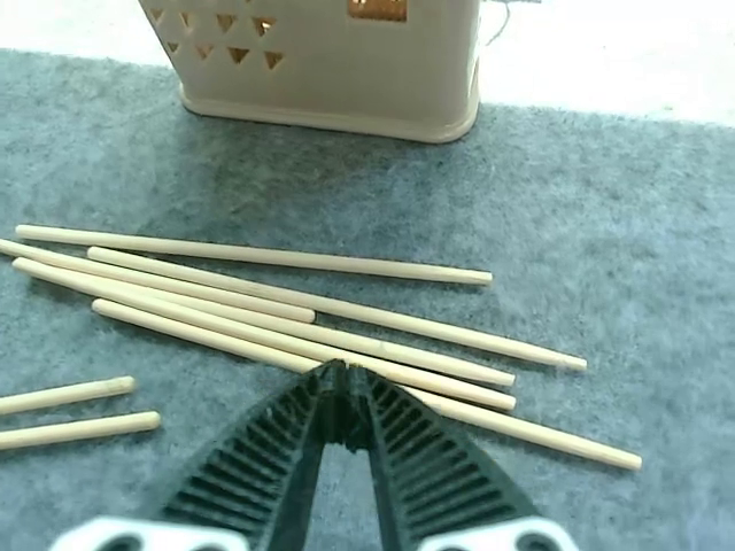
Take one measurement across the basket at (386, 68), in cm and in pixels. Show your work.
Physical span ≈ 13.1 cm
Edges: (177, 71), (476, 71)
Span in the image = 476 - 177 = 299 px
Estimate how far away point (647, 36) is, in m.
0.26
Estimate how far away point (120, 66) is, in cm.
27.1
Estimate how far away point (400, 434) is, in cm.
10.1
